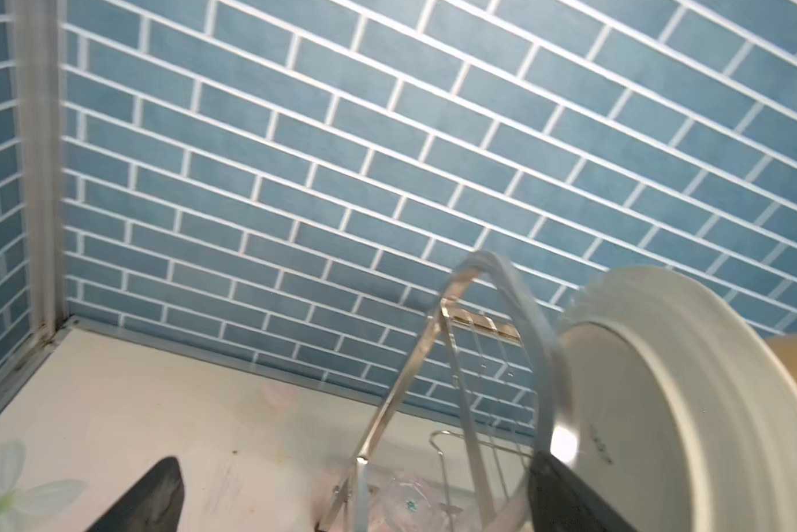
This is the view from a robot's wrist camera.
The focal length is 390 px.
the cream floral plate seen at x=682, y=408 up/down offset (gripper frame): down by 5.2 cm
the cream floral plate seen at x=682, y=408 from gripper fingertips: 17.3 cm
